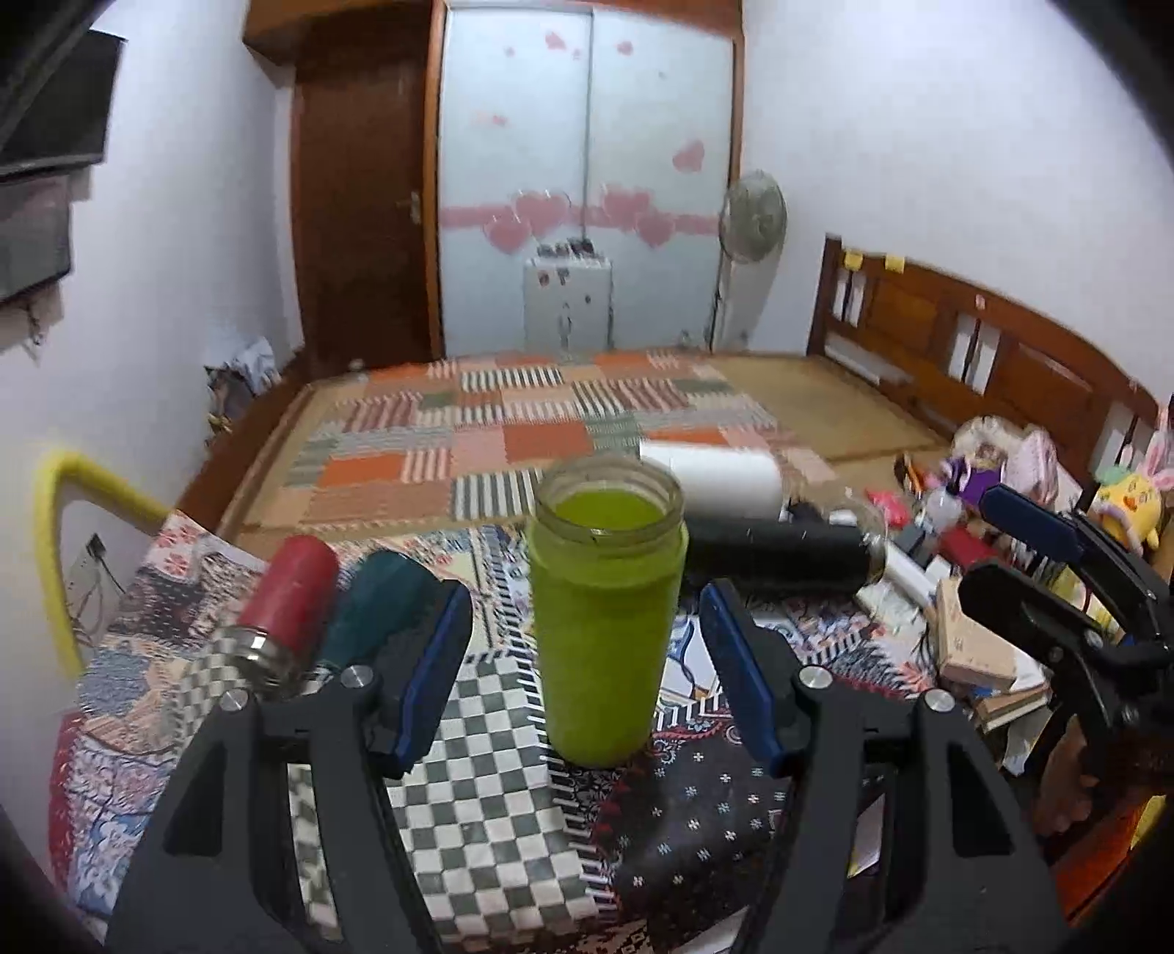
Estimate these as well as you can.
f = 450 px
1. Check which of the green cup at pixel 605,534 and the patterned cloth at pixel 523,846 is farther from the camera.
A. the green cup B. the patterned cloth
B
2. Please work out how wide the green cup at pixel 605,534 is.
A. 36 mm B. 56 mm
B
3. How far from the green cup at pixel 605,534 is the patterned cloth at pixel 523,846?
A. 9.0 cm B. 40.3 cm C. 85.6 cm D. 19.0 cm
D
